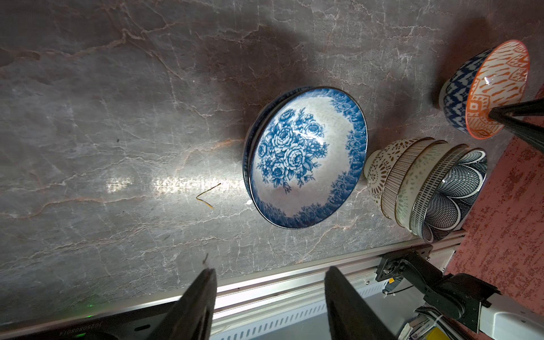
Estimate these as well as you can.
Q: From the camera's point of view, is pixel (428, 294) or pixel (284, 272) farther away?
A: pixel (428, 294)
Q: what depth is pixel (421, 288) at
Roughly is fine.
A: 394 mm
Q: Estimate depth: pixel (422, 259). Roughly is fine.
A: 434 mm
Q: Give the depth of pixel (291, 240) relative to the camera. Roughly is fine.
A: 291 mm
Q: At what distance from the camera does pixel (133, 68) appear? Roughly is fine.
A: 148 mm
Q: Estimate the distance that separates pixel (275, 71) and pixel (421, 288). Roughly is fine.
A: 488 mm
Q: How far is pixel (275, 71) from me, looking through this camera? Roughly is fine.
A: 194 mm
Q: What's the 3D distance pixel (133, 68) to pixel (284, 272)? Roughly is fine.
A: 310 mm
